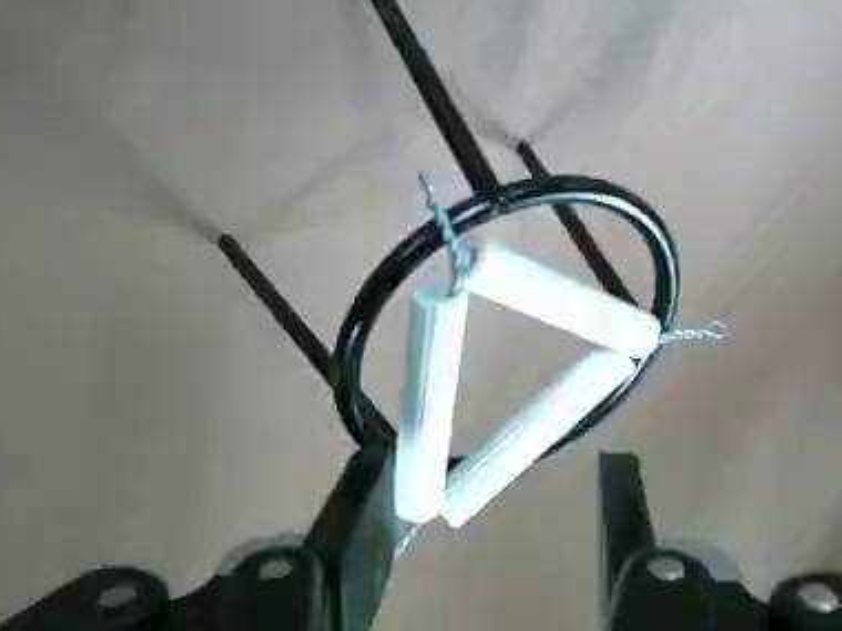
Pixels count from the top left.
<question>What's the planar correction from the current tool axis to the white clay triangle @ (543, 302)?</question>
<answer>Right 0.8 cm / up 3.2 cm.</answer>
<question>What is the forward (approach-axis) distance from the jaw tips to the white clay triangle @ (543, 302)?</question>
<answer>About 2.0 cm.</answer>
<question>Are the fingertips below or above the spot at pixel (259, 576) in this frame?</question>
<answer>Above.</answer>
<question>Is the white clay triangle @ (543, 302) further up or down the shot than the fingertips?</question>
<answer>Up.</answer>
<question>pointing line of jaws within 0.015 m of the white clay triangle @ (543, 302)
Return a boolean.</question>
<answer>False</answer>
